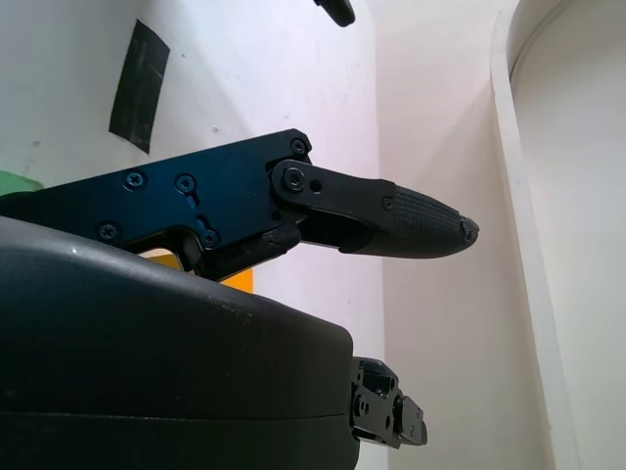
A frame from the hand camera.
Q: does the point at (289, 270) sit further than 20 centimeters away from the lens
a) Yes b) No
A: a
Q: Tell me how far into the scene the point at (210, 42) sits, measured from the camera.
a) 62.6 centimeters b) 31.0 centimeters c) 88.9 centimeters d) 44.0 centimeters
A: b
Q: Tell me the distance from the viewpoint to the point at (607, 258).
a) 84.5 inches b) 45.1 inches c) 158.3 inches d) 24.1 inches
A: d
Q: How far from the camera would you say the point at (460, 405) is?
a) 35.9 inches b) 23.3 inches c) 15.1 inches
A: b
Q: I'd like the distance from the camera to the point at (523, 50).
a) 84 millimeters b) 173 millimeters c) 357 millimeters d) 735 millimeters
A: d
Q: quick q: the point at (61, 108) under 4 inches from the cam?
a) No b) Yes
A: a
